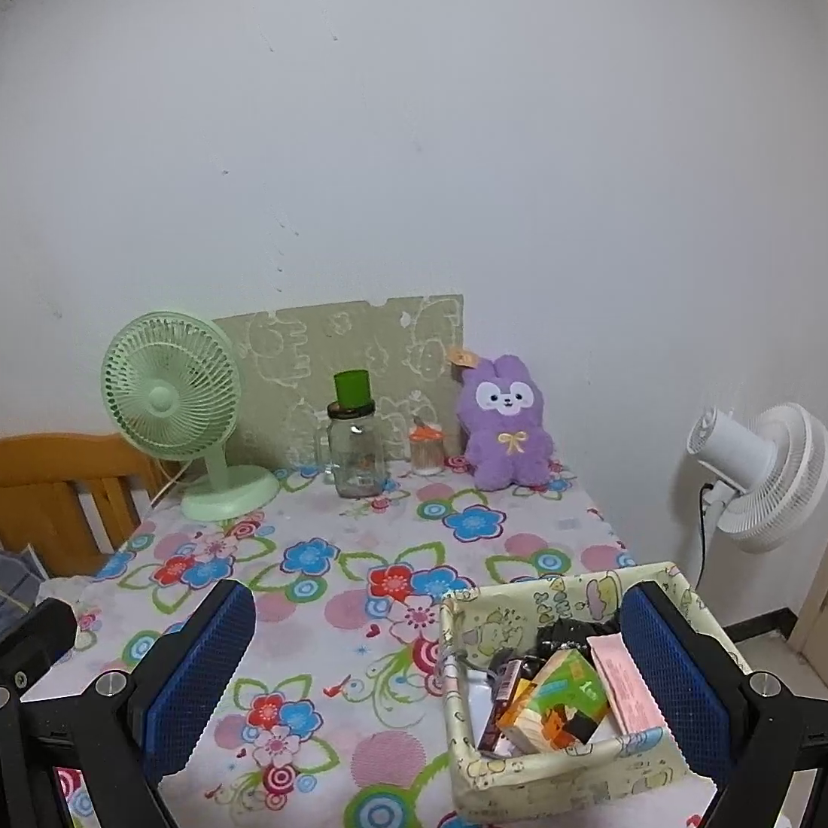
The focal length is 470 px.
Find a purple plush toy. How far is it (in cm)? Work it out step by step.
Position in the image: (500, 406)
Opposite edges: (467, 430), (542, 416)
Apparent span = sqrt((542 - 467)^2 + (430 - 416)^2) = 76 px
Actual span ≈ 12.0 cm
Distance from the camera = focal length * actual span / apparent span = 470 * 12.0 / 76 = 74.2 cm
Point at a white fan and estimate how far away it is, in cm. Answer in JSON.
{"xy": [772, 467], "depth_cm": 65.1}
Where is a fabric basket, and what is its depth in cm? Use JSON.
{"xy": [479, 621], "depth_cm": 34.2}
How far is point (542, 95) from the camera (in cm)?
59.6
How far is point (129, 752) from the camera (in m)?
0.05
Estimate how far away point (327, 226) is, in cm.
67.2
